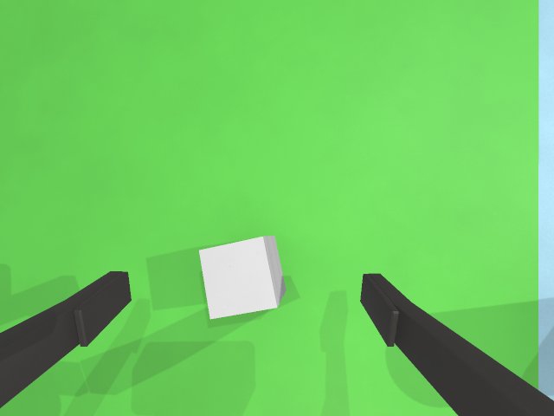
Query: Is point (157,380) farther from the camera than the cube located at (242,276), or is it the other way around?
Result: point (157,380)
Query: How far into the scene is point (211,185), counting from the camera, in mm? Roughly is fine.
Result: 157
Query: which of point (383,260) and point (263,10) does the camera see from farther away
Result: point (263,10)
